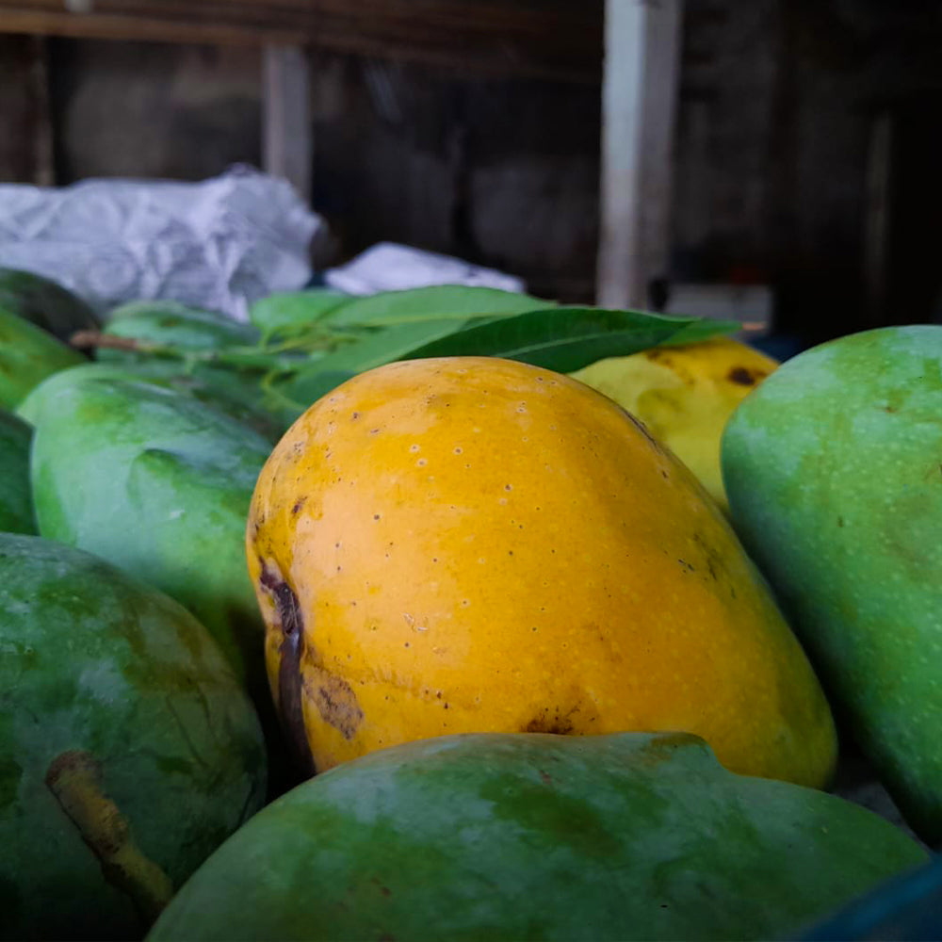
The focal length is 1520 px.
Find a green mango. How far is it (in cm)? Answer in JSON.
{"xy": [153, 495], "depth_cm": 35.3}
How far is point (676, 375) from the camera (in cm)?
40.3
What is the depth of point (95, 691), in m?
0.28
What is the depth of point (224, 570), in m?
0.34
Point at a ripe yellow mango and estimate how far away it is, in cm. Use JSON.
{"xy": [511, 578], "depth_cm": 27.7}
